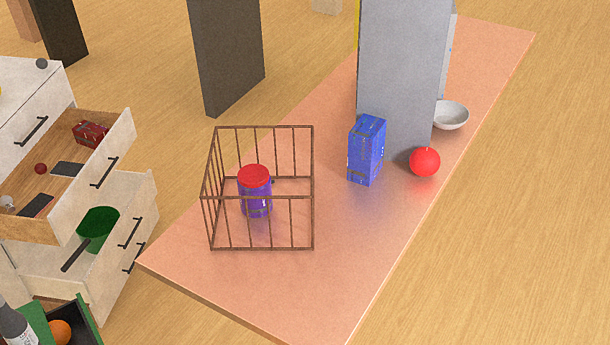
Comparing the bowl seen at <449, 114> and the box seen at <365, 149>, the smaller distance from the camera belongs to the box.
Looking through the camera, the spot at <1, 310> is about 1.26 m away.
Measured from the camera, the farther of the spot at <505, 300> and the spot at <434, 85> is the spot at <505, 300>.
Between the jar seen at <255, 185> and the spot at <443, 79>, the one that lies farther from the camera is the spot at <443, 79>.
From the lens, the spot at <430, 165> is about 1.42 m away.
